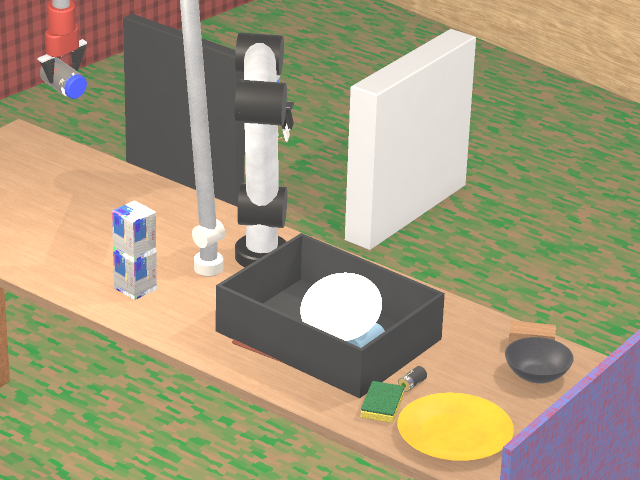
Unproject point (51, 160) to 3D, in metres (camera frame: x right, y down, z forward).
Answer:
(-0.680, -0.201, 5.250)

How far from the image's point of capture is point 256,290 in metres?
4.65

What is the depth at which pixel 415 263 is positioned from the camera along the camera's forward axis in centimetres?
637.0

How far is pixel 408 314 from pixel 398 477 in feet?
3.09

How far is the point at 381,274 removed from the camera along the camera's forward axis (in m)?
4.61

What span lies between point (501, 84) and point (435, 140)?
100.1 centimetres

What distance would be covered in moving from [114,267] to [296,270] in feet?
1.36

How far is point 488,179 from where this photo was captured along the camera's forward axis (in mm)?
6846

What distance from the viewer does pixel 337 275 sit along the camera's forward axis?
4.54 metres

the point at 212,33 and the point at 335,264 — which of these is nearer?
the point at 335,264

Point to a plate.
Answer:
[342, 305]

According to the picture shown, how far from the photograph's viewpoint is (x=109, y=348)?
19.415 ft

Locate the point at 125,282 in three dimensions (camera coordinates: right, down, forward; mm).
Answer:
(-440, 96, 4689)

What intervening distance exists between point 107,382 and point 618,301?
61.57 inches

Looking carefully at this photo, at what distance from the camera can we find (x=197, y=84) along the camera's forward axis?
180.38 inches

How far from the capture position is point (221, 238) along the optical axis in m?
4.77

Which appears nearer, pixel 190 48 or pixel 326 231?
pixel 190 48

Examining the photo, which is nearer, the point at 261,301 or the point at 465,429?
the point at 465,429
